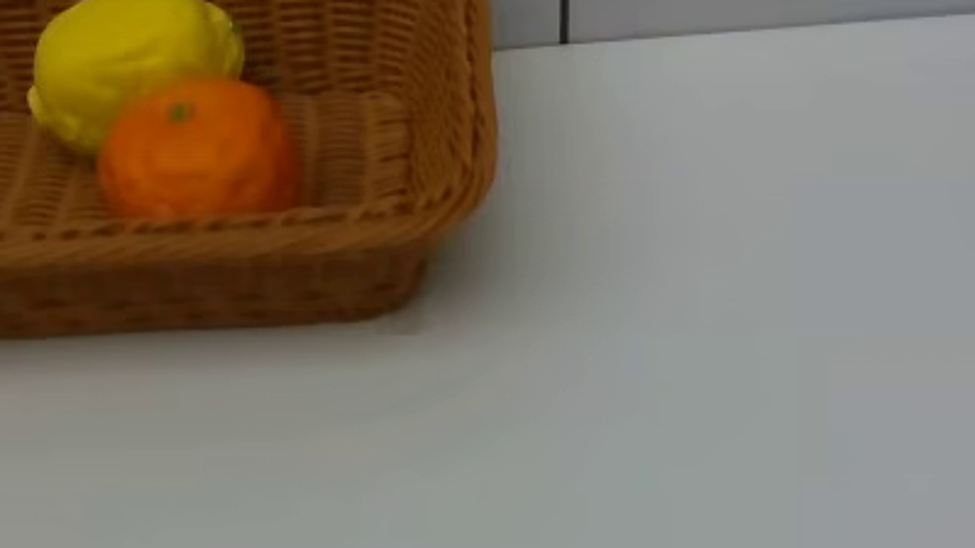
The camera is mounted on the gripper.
### the orange @ column 199, row 148, width
[cm]
7.0cm

### dist the orange @ column 199, row 148 to the lemon @ column 140, row 37, in cm?
6.8cm

